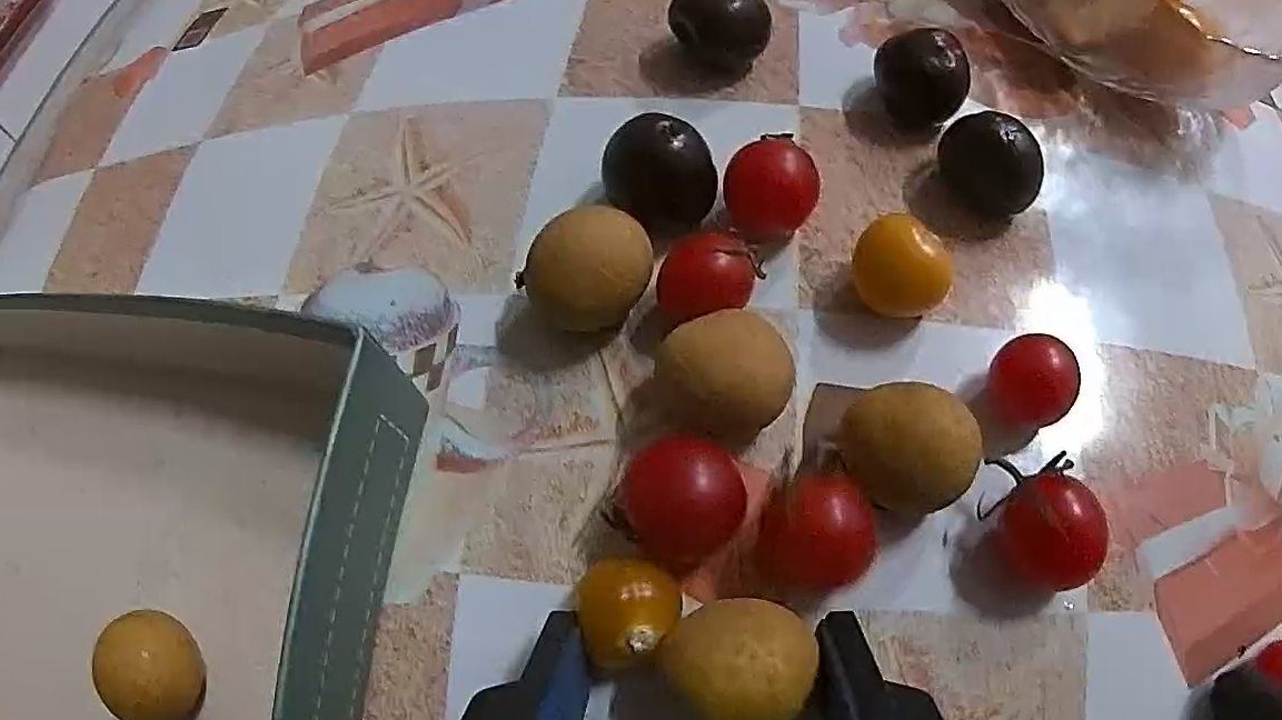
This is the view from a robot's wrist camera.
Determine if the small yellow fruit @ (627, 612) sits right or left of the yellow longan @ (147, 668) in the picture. right
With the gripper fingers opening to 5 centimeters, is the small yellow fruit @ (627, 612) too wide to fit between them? no
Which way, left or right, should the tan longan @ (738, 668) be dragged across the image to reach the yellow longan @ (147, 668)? left
